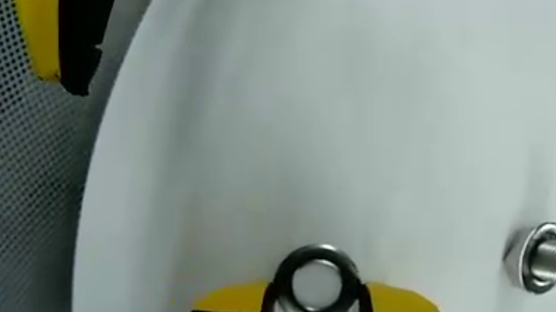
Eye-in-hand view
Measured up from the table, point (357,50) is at 0.0 centimetres.
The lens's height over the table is 13.0 centimetres.
